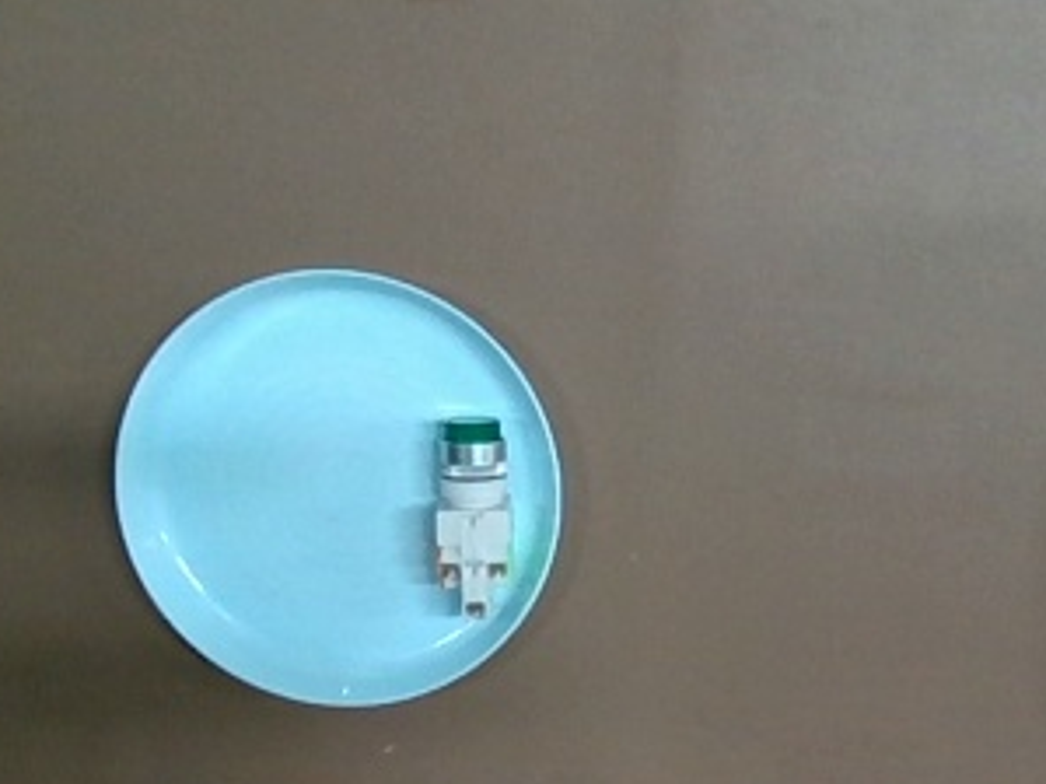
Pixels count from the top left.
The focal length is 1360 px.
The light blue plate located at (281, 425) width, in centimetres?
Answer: 19
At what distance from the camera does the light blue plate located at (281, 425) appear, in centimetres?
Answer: 57
